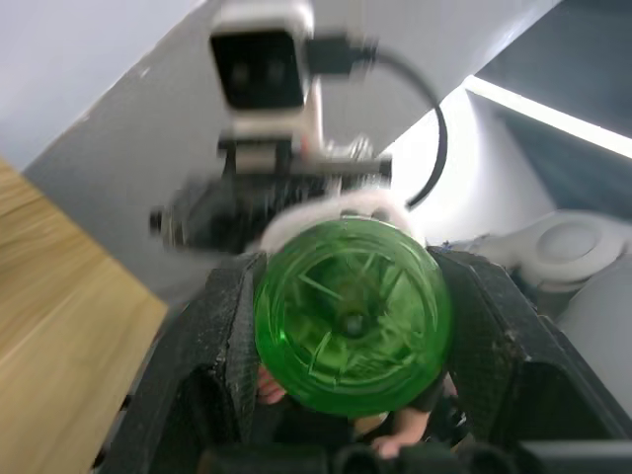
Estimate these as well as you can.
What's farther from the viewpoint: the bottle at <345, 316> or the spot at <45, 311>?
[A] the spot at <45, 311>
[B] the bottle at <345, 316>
[A] the spot at <45, 311>
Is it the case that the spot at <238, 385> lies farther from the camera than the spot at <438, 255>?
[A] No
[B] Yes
[A] No
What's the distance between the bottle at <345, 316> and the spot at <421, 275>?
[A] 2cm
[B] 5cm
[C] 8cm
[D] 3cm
[A] 2cm
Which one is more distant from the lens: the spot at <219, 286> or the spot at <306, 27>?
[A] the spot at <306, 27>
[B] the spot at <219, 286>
[A] the spot at <306, 27>
